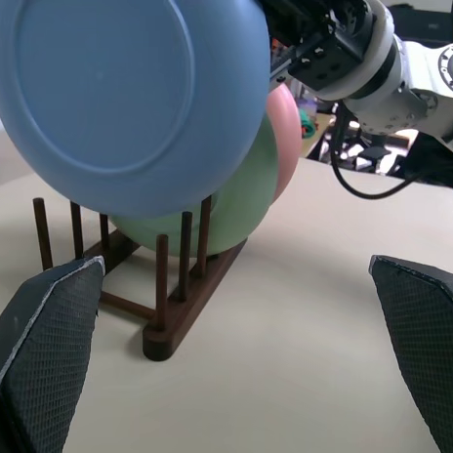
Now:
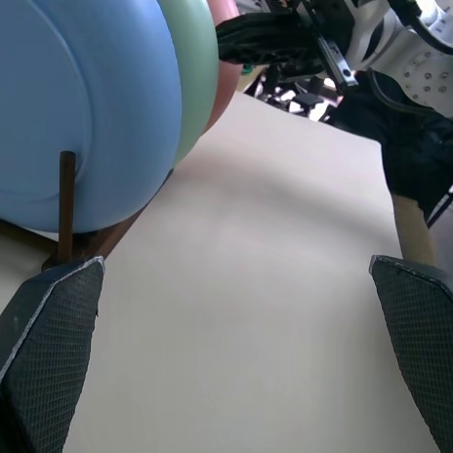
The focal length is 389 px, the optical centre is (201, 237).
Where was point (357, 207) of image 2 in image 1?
[435, 258]
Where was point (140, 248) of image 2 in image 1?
[222, 313]
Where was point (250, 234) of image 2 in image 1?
[324, 294]
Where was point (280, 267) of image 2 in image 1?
[358, 323]
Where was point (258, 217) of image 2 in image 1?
[331, 276]
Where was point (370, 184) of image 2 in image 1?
[447, 233]
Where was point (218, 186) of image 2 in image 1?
[289, 251]
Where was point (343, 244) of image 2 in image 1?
hidden
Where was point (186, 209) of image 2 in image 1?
[262, 274]
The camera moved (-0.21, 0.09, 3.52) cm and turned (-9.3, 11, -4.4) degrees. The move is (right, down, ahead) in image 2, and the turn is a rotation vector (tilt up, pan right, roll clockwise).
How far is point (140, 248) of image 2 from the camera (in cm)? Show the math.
In image 1: (222, 313)
Lens distortion: small
Corrected for the turn = (222, 313) rotated by (9.3, -11, 4.4) degrees = (144, 248)
Shift in x = 144 - 140 = 4 px, too small to triangulate
Depth: about 29.0 cm
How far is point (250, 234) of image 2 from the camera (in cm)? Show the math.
In image 1: (324, 294)
Lens distortion: small
Corrected for the turn = (324, 294) rotated by (9.3, -11, 4.4) degrees = (243, 235)
Shift in x = 243 - 250 = -7 px, too small to triangulate
Depth: about 34.4 cm
